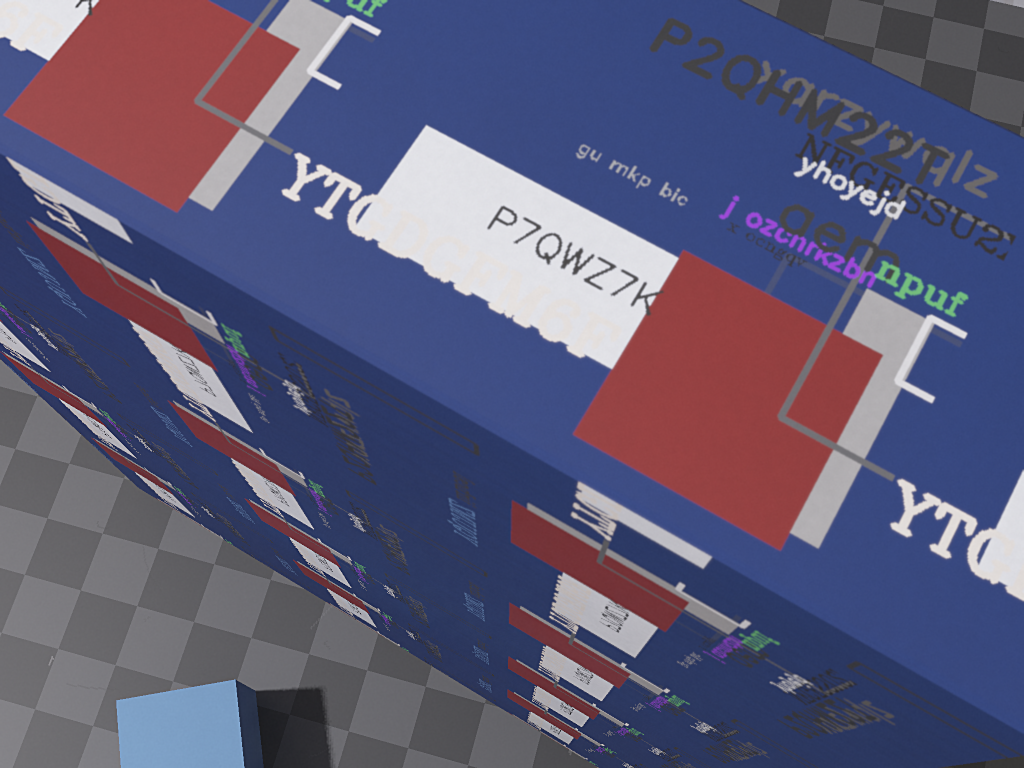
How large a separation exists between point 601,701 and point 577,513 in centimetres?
12.5

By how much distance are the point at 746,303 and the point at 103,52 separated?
0.069 meters

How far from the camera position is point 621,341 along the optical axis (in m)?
0.118

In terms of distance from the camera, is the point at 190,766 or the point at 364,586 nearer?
the point at 364,586

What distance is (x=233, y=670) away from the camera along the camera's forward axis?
38.6cm

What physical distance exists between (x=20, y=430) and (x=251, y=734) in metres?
0.128

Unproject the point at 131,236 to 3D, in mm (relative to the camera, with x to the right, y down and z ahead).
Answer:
(-38, -15, 126)

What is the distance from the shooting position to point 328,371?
0.130 metres

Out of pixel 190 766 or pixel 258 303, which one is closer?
pixel 258 303

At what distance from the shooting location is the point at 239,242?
4.78 inches

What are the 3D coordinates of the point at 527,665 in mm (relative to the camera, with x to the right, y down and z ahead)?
(3, 56, 254)

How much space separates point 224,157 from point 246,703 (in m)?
0.272

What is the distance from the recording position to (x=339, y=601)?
1.195 feet

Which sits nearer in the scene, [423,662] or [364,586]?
[364,586]

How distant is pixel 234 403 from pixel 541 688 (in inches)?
5.00

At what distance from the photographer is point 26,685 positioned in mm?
385

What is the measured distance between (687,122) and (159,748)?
281mm

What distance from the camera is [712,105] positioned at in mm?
127

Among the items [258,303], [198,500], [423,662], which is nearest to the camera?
[258,303]

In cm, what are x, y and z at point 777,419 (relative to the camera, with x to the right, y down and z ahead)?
(2.4, 0.3, 11.6)

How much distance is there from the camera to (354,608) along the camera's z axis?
35.7 cm

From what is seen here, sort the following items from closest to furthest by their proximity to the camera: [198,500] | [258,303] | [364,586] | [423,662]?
[258,303] → [364,586] → [198,500] → [423,662]

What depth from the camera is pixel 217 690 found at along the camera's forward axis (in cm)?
35.5
